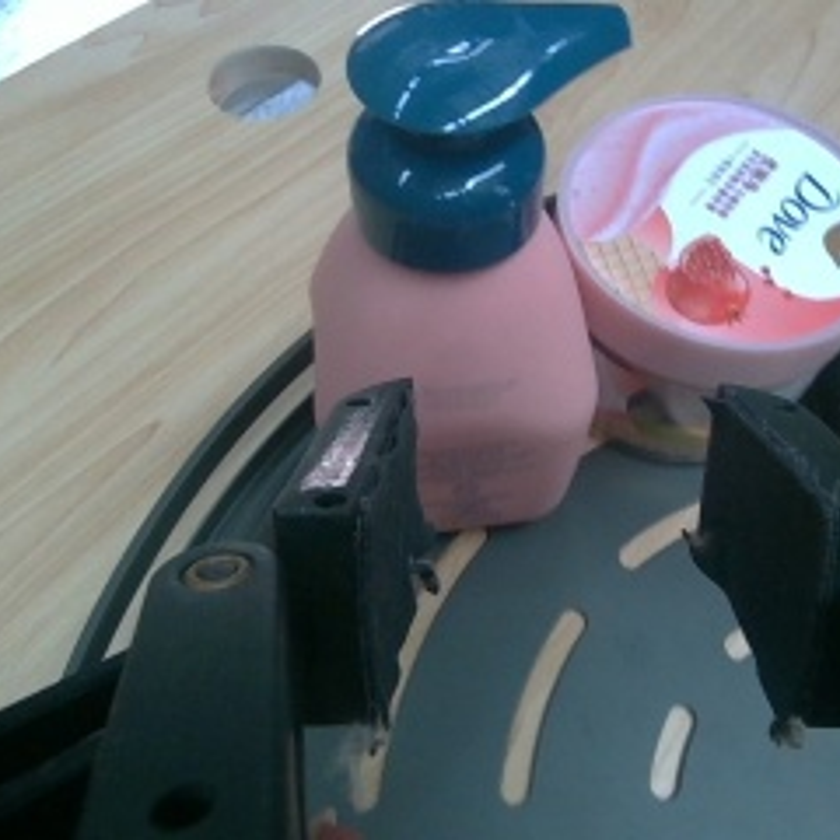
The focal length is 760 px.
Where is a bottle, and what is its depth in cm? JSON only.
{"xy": [446, 281], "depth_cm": 15.2}
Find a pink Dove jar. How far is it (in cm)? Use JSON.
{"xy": [726, 232], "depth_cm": 21.0}
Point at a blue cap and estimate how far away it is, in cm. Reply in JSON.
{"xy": [460, 64], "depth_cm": 12.8}
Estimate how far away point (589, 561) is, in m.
0.238
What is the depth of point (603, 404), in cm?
23.8
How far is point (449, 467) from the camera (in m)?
0.189
